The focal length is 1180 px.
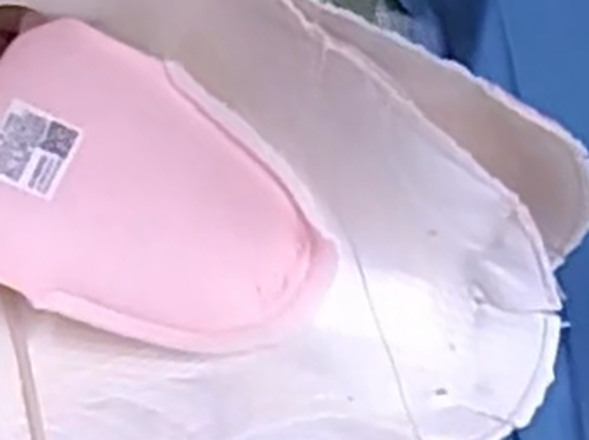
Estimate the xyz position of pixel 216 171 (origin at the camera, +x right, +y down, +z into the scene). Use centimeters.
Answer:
(-2.5, -1.5, 37.5)

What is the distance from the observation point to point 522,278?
390 millimetres

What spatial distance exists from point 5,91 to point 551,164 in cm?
16.9

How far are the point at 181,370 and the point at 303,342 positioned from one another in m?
0.04

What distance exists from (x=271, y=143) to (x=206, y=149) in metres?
0.02

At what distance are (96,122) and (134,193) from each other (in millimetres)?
26

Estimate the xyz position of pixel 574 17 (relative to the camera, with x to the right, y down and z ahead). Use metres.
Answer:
(0.158, -0.115, 0.678)

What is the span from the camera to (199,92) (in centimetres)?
36.6

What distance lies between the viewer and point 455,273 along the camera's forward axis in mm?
394

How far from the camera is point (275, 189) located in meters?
0.38

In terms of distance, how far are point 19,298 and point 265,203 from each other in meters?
0.08

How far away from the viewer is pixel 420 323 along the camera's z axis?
15.53 inches

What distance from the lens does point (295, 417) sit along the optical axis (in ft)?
1.18

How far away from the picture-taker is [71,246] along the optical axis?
1.230ft

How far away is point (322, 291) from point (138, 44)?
0.330 ft

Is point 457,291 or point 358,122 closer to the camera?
point 358,122

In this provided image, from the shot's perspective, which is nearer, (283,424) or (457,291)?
(283,424)

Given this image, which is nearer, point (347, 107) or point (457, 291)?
point (347, 107)

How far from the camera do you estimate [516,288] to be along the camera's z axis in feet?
1.28

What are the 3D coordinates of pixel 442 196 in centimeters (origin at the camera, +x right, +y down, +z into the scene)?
(4.6, -0.7, 37.3)

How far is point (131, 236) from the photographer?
0.38m
